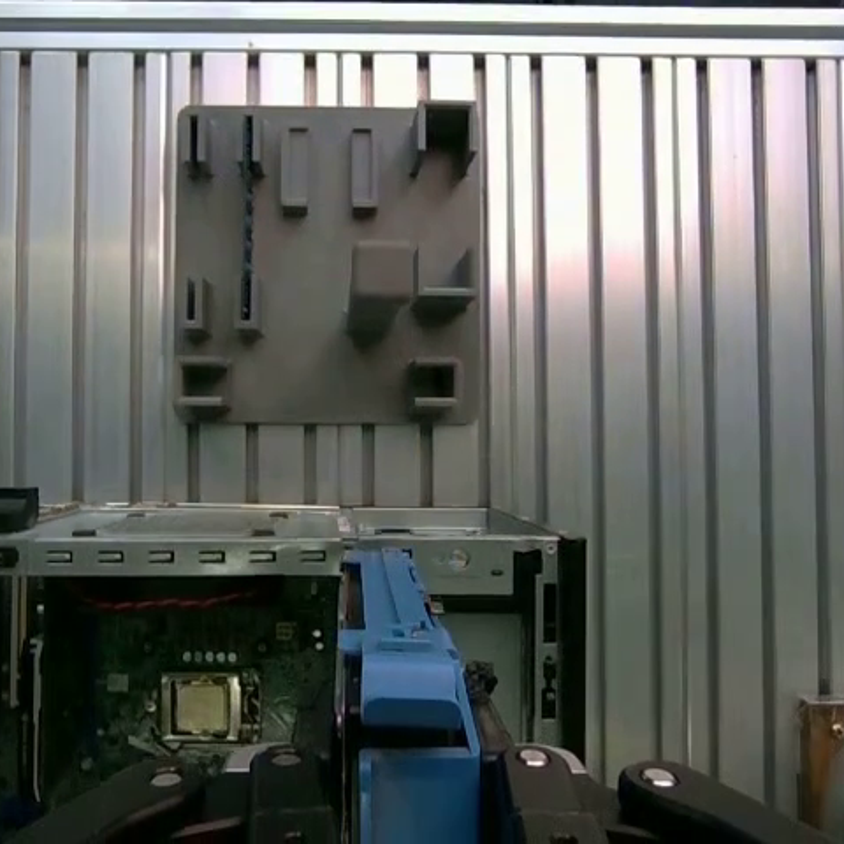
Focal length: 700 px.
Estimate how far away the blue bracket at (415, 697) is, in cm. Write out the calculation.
Actual size ≈ 2.0 cm
Endpoints: (359, 703), (464, 692)
Size in pixels = √((464 - 359)² + (703 - 692)²) = 106 px
Depth = focal length × actual size / size in pixels = 700 × 2.0 / 106 = 13.2 cm
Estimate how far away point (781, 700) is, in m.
0.479
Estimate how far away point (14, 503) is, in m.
0.333
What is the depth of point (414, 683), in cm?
13.0
